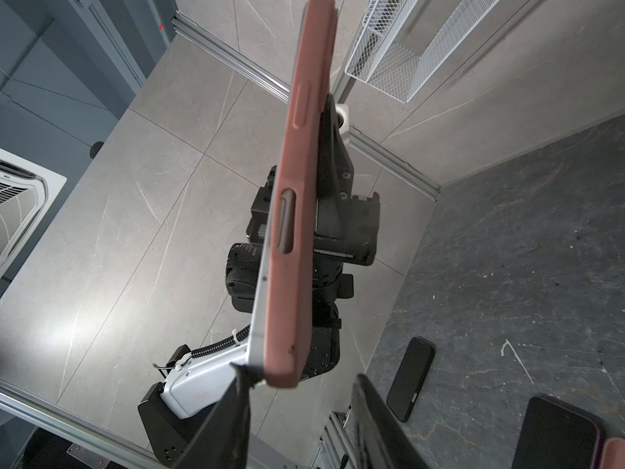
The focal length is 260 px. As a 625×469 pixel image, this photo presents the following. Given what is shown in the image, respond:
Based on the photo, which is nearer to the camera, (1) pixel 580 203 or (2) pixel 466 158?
(1) pixel 580 203

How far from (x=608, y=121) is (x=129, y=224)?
3.379 feet

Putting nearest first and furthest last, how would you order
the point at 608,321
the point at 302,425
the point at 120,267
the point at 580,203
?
1. the point at 608,321
2. the point at 580,203
3. the point at 120,267
4. the point at 302,425

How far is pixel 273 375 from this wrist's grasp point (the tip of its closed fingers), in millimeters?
21

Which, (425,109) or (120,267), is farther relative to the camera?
(120,267)

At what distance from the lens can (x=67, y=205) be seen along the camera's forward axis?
68.3cm

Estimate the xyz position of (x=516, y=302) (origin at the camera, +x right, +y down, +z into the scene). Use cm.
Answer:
(32.6, 10.2, 43.4)

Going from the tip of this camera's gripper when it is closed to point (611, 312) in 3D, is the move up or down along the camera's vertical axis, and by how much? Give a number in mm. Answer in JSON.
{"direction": "down", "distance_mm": 36}

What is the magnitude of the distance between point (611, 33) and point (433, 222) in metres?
0.459

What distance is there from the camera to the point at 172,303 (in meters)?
0.715

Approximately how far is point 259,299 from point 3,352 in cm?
97.2

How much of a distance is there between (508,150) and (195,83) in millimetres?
852

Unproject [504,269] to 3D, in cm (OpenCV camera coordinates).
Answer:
(34.1, 5.9, 48.3)

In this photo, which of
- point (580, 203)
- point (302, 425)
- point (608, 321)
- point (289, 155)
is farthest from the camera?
point (302, 425)

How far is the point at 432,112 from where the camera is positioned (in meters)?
0.642

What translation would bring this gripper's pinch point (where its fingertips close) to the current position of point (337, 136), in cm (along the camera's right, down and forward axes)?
(2.1, -11.3, 8.6)

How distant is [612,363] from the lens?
0.305 m

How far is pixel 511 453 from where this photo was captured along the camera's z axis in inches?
13.56

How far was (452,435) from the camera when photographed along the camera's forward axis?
0.421 metres

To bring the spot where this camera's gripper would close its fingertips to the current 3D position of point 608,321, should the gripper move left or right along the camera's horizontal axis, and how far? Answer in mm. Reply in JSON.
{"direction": "right", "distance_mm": 353}

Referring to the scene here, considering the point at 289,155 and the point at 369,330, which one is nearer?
the point at 289,155

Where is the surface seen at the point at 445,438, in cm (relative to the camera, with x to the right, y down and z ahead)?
(21.2, 30.7, 43.0)

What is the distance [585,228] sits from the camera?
0.397 meters

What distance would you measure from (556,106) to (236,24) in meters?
0.736

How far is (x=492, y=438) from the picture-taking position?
0.371 meters

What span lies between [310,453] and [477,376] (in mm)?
568

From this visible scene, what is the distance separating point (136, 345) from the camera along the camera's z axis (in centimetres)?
68.8
